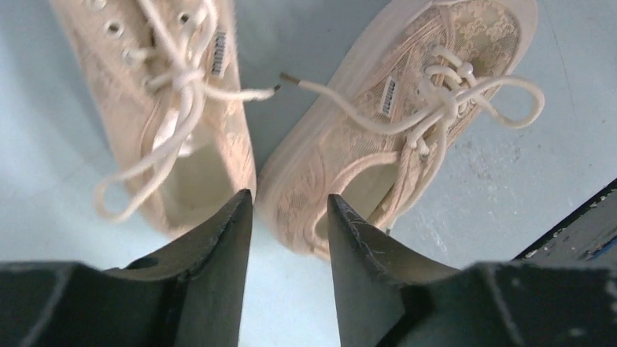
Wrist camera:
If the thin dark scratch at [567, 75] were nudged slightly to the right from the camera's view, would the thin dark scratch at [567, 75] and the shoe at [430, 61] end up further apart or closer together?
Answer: further apart
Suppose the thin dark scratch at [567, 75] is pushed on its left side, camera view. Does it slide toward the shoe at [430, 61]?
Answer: no
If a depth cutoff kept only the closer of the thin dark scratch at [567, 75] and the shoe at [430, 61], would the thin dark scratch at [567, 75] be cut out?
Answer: yes
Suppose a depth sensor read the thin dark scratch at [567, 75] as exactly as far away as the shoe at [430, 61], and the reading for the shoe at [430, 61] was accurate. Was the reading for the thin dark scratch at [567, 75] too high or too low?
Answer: too low
